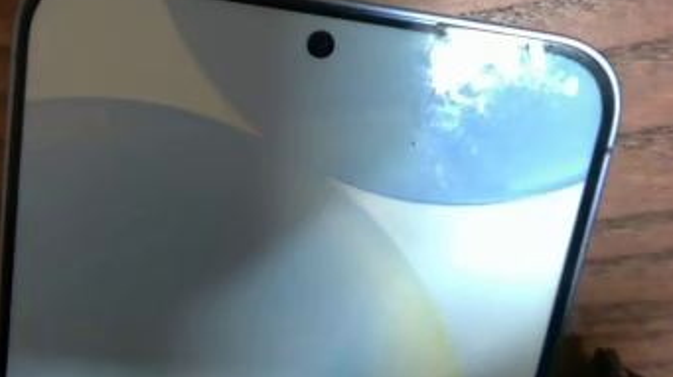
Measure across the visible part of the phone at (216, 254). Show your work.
Actual span ≈ 7.5 cm
Edges: (3, 240), (576, 279)
Apparent span = √((576 − 3)² + (279 − 240)²) = 574 px
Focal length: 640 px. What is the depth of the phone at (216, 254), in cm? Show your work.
Depth = focal length × actual span ÷ apparent span = 640 × 7.5 ÷ 574 = 8.4 cm
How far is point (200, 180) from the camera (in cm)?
7.9
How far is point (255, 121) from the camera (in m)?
0.08
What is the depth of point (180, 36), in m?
0.08
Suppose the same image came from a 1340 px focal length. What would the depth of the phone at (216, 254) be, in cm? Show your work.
Depth = focal length × actual span ÷ apparent span = 1340 × 7.5 ÷ 574 = 17.5 cm
